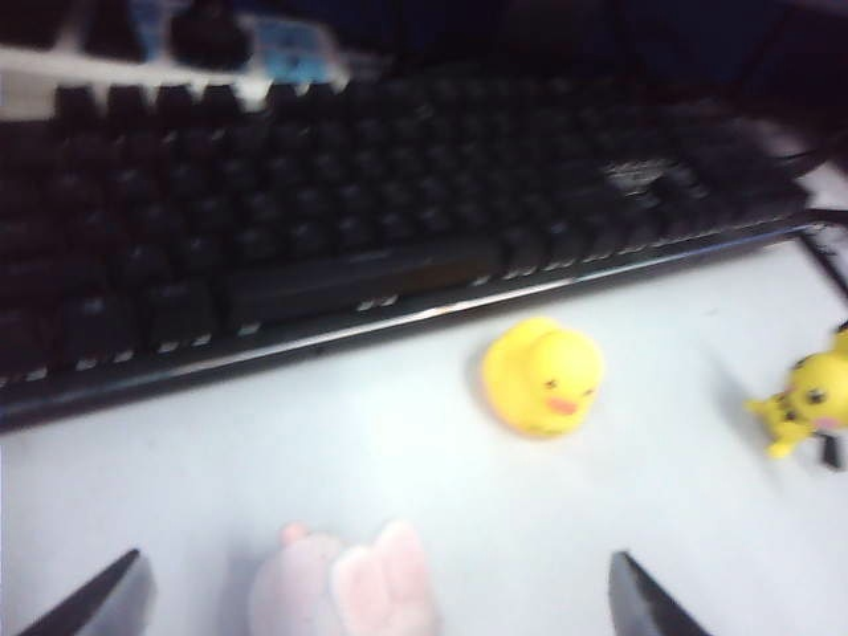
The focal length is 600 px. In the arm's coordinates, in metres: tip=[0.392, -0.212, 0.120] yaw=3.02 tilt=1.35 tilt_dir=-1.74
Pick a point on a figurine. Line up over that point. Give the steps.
Figurine: at (543, 367)
Going straight down, the gripper lands: below the image
Offset right in the image ≈ 0.061 m
Offset up in the image ≈ 0.105 m
Image right, in the arm's axes = (cos(yaw), sin(yaw)) = (cos(3.02), sin(3.02)) = (-0.993, 0.121)
Image up, in the arm's axes = (-sin(yaw), cos(yaw)) = (-0.121, -0.993)
Move = offset right × image right + offset up × image up = 0.061 × (-0.993, 0.121) + 0.105 × (-0.121, -0.993) = (-0.073, -0.097) m
Target = tip + move = (0.392, -0.212) + (-0.073, -0.097) = (0.319, -0.309) m
Distance to move = √((-0.073)² + (-0.097)²) = 0.121 m
Lined up before moving (within 0.02 m)? 0.121 ≥ 0.02, so no
